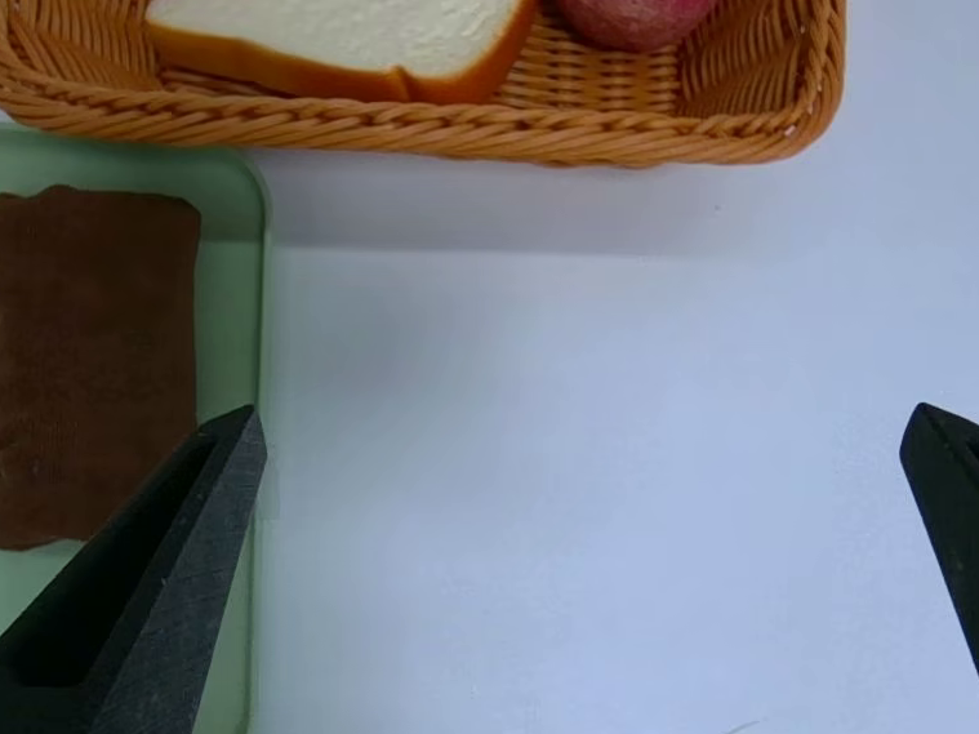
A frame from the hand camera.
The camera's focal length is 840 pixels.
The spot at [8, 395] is 6.0 cm above the table.
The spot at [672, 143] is 9.0 cm above the table.
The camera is 35.6 cm above the table.
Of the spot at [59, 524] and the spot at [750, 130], the spot at [59, 524] is lower.
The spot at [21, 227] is 5.9 cm above the table.
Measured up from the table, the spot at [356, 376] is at 0.0 cm.
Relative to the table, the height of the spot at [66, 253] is 6.2 cm.
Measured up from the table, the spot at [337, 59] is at 6.3 cm.
